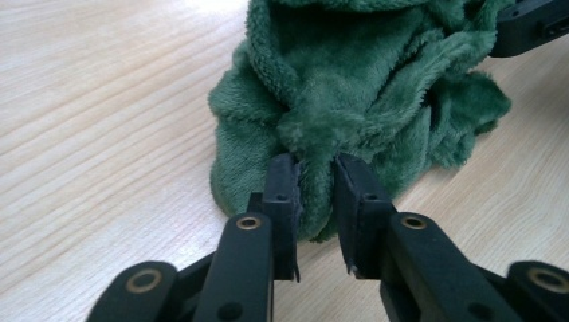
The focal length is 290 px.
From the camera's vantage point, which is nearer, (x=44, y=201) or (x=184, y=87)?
(x=44, y=201)

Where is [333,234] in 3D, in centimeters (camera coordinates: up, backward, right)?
(-3.0, -12.0, 2.0)

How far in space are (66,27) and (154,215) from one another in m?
0.141

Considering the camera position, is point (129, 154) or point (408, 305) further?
point (129, 154)

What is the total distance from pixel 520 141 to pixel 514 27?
88mm

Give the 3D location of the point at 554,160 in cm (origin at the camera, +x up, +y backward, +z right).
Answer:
(0.1, -18.7, 17.5)

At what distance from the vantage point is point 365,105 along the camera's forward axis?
11.8 cm

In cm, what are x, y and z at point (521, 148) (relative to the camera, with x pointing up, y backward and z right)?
(0.8, -18.8, 15.4)

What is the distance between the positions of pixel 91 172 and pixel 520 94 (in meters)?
0.279

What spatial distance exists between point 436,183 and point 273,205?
0.132 meters

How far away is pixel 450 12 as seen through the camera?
5.21 inches

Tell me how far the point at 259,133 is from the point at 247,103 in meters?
0.011

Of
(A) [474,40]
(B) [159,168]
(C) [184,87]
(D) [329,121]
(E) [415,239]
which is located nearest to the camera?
(E) [415,239]

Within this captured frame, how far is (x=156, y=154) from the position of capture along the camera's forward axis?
0.513ft

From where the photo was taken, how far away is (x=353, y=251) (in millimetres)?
79

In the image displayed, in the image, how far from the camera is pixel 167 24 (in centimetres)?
19.5

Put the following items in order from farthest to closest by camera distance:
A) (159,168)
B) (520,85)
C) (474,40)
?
1. (520,85)
2. (159,168)
3. (474,40)

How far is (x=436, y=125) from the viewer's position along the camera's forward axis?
0.145 m

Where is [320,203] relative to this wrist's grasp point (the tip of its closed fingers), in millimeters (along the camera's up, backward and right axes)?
(-6, 18, 2)

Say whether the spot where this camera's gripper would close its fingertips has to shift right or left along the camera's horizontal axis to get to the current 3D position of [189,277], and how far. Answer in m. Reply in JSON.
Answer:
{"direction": "left", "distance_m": 0.031}

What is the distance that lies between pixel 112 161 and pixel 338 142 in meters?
0.122

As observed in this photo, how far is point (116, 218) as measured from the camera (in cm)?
14.1

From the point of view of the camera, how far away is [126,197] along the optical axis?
0.145 meters

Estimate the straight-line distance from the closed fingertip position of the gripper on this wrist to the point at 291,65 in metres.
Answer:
0.046

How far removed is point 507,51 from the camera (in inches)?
5.74

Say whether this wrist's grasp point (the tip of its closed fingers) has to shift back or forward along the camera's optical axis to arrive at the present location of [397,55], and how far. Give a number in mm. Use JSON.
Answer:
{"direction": "forward", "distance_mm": 19}

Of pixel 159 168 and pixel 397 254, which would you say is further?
pixel 159 168
